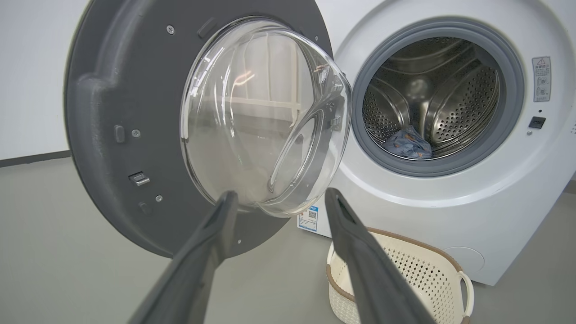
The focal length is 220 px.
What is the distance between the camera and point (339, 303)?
450mm

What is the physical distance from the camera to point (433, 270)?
0.52 m

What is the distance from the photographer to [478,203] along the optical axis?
464 mm

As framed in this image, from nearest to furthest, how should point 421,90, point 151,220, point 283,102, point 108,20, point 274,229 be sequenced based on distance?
1. point 108,20
2. point 151,220
3. point 283,102
4. point 274,229
5. point 421,90

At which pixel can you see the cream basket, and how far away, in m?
[422,270], 0.536 m

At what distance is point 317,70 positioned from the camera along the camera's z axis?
333 mm

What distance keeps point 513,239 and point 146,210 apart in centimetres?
70.4

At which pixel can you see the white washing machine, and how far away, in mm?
(518, 215), 439 mm

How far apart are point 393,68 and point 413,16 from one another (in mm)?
342

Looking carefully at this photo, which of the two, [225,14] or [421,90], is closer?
[225,14]

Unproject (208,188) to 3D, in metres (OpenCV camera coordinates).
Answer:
(-0.097, 0.037, 0.265)

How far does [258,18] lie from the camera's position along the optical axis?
0.26 m

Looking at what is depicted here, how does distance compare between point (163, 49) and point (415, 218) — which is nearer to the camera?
point (163, 49)

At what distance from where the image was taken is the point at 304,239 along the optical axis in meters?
0.72

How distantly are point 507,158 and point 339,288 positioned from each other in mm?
430

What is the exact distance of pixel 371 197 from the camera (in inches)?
22.50

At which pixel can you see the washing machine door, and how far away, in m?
(135,112), 0.186 m

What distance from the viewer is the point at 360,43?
446mm

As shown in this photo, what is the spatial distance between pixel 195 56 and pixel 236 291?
0.58 m

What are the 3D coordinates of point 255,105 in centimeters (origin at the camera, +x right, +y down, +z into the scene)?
(-4.1, -6.7, 27.2)
